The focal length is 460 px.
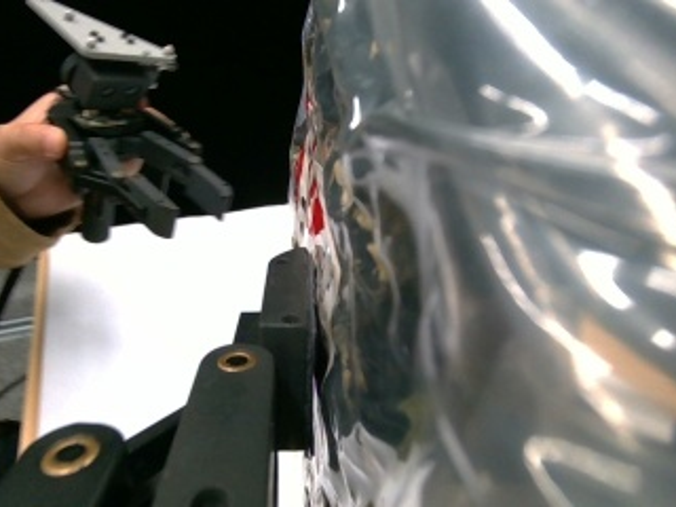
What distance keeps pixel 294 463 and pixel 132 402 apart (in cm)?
14.8

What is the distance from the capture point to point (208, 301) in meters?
0.49

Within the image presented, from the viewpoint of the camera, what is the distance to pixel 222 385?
0.07 meters

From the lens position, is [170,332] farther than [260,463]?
Yes

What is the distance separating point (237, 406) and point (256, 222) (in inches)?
22.94

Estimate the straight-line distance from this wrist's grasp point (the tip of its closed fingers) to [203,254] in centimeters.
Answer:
47.8

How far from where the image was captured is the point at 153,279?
0.51m

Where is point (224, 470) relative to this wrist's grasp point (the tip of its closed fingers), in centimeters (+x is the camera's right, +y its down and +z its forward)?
(-1.4, 1.8, -6.2)

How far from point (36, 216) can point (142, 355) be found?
15.4 cm

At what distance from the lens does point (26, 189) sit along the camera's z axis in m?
0.35

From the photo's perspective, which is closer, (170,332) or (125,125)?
(125,125)

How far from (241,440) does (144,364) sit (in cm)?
40.0

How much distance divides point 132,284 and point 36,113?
0.23 metres

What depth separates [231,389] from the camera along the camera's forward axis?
6.4 centimetres

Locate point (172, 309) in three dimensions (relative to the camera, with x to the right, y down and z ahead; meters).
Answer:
(-0.176, 0.059, 0.475)

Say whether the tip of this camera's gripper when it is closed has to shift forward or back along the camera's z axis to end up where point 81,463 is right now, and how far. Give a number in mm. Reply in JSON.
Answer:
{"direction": "back", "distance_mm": 60}

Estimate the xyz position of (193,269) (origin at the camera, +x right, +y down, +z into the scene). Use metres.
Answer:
(-0.172, 0.019, 0.534)

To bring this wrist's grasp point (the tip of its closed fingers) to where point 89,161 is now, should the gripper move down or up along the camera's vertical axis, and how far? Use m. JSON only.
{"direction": "up", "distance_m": 0.066}

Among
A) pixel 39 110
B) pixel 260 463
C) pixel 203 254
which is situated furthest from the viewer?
pixel 203 254

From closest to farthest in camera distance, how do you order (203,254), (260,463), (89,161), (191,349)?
1. (260,463)
2. (89,161)
3. (191,349)
4. (203,254)

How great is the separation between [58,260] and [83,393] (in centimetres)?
21.7

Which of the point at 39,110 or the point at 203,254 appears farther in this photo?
the point at 203,254

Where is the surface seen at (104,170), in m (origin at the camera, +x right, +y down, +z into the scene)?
(-0.145, -0.052, 0.276)

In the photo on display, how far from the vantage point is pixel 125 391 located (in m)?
0.38

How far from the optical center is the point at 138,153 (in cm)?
32.1

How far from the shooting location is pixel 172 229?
0.905 feet

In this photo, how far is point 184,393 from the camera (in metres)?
0.39
